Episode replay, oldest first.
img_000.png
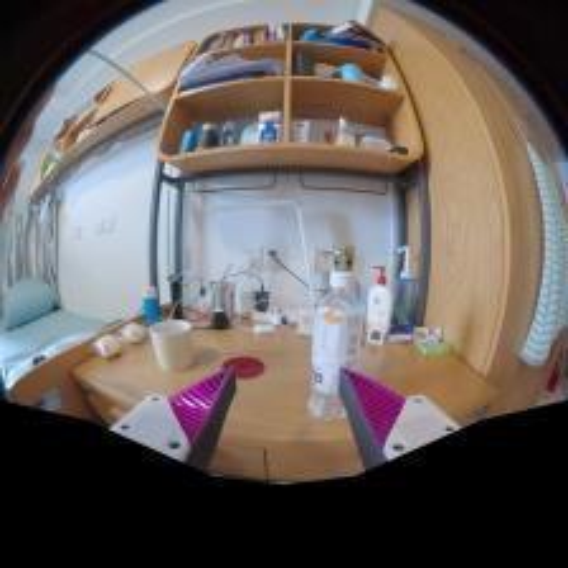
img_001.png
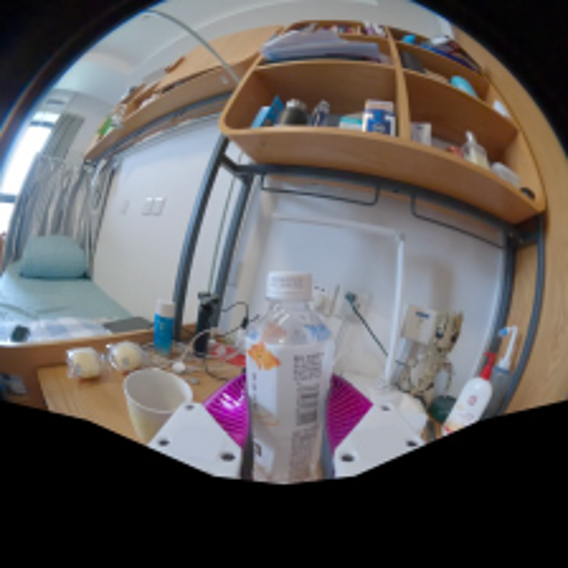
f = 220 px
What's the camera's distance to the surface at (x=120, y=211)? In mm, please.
I'd say 1035 millimetres.
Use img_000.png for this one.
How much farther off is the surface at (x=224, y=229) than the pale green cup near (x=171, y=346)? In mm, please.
366 millimetres, approximately.
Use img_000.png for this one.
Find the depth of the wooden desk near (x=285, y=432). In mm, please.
The wooden desk near (x=285, y=432) sits about 294 millimetres away.
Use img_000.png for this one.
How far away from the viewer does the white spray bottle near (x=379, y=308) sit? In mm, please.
About 600 millimetres from the camera.
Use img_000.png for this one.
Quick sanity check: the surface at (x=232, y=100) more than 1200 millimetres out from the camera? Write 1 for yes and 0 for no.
0
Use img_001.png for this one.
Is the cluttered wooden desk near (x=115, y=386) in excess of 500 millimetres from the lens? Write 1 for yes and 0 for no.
0
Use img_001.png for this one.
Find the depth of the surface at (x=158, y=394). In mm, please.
About 245 millimetres from the camera.
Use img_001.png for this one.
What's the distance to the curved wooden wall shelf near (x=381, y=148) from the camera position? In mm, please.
Close to 333 millimetres.
